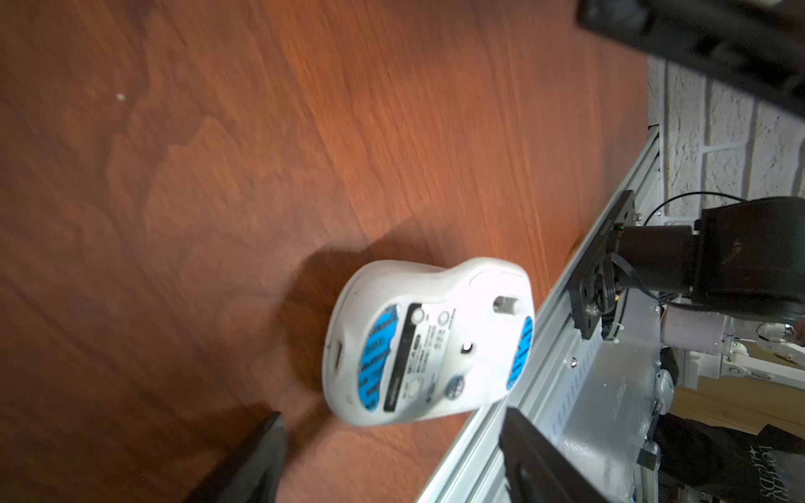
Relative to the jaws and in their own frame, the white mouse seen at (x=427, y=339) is 10mm to the right, 22mm up and 11mm forward.
